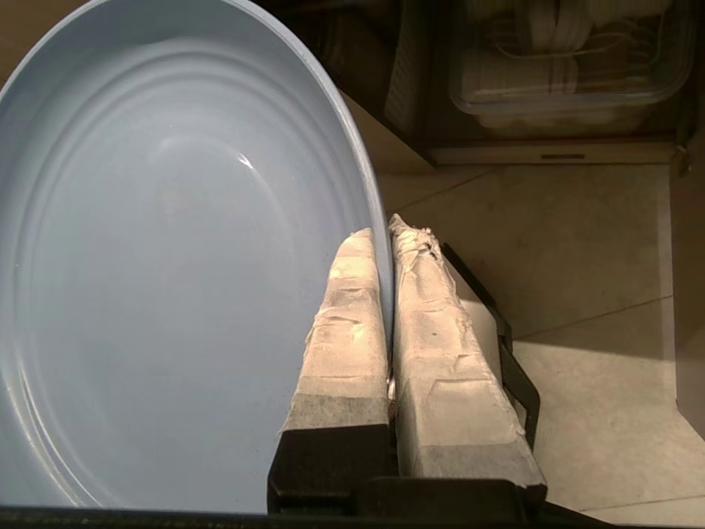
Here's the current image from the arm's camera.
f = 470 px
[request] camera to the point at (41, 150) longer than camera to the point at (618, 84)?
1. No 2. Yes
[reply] 1. No
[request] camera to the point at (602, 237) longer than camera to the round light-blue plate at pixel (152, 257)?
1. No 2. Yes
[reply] 2. Yes
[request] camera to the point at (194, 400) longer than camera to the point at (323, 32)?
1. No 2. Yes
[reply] 1. No
